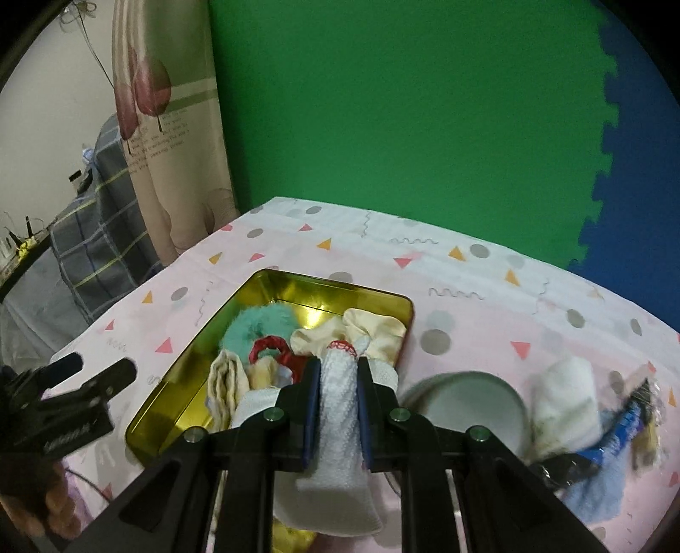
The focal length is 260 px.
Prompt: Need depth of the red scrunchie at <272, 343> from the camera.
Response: Around 20.5 cm.

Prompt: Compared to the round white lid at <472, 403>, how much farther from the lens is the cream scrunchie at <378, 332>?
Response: 7.7 cm.

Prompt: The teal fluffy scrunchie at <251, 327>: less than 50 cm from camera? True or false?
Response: True.

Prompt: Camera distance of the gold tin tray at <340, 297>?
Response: Close to 26.3 cm.

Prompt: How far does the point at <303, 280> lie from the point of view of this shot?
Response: About 27.0 cm from the camera.

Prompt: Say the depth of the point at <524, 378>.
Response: 19.3 cm, roughly.

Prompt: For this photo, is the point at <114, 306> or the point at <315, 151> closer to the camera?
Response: Closer: the point at <114, 306>

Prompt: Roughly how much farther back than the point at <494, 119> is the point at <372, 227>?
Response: Depth difference is 17.3 cm.

